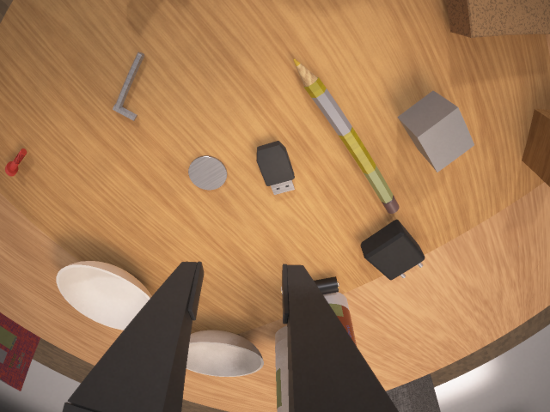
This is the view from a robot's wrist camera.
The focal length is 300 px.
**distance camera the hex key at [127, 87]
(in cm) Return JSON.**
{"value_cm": 14.8}

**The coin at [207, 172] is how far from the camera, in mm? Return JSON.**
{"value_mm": 189}

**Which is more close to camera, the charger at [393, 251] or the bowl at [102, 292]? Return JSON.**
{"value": "charger"}

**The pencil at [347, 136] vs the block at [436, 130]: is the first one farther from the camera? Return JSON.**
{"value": true}

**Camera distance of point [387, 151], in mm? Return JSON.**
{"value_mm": 185}

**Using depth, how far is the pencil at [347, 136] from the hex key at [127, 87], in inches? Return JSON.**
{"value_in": 5.2}

